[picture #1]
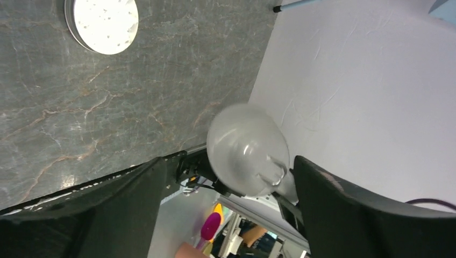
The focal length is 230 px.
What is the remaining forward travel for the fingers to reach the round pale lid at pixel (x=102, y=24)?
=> 174 mm.
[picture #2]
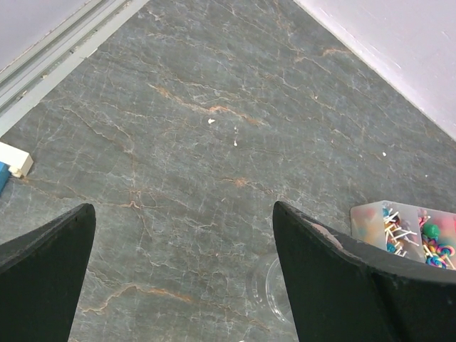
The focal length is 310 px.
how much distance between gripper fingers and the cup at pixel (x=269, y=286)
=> 303 mm.
